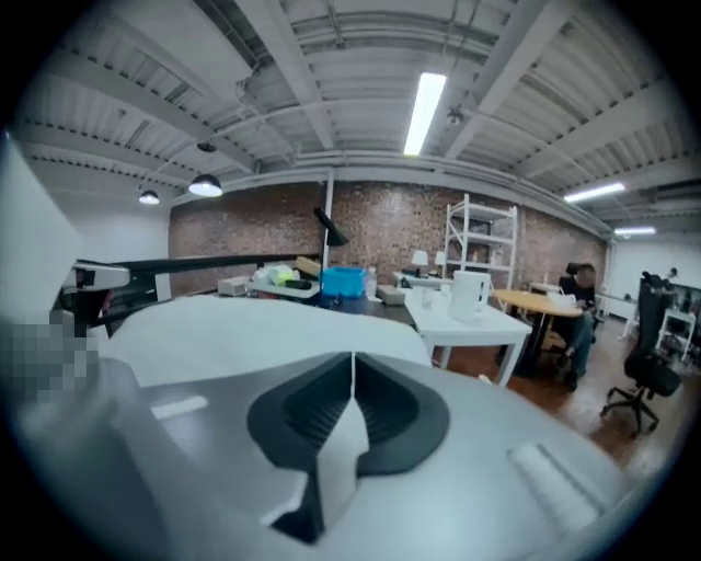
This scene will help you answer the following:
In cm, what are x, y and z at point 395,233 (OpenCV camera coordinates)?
(76.4, -69.6, 280.6)

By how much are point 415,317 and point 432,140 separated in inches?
114.05

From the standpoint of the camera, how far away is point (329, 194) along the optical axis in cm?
277.4

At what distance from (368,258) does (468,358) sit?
2119 millimetres

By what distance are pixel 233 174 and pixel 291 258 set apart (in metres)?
3.308

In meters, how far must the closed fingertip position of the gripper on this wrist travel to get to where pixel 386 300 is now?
0.869

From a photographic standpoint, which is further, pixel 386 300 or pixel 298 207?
pixel 298 207

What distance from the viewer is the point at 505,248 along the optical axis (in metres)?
2.362

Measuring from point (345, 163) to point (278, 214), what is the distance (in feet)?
5.418

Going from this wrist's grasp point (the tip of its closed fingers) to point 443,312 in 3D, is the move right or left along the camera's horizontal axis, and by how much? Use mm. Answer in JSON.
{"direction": "right", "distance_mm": 492}

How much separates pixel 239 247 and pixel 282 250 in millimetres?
1204

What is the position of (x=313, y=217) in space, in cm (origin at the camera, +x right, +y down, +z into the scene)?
(-73.1, -106.8, 301.2)

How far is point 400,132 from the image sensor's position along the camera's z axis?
80.60 inches

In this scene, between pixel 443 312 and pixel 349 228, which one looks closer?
pixel 443 312

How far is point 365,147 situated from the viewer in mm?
2555

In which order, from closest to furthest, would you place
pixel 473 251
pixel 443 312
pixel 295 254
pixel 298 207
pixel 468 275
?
pixel 468 275
pixel 443 312
pixel 295 254
pixel 473 251
pixel 298 207

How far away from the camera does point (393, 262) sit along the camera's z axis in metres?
2.851

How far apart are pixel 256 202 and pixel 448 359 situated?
14.203 ft

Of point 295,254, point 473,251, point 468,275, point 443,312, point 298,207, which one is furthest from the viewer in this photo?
point 298,207

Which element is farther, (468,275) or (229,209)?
(229,209)

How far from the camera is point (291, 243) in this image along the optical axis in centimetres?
312.8

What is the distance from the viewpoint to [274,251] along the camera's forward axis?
3208 mm

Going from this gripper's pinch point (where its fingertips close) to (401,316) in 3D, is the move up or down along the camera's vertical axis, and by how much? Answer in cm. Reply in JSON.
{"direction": "down", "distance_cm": 15.5}

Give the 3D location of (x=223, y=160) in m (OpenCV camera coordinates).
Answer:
(-2.908, -2.566, 2.744)

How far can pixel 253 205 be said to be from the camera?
320.2cm

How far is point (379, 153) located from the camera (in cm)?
220.9

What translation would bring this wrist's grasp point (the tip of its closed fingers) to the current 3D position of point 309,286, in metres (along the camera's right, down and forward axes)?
(-0.212, 0.013, 0.721)
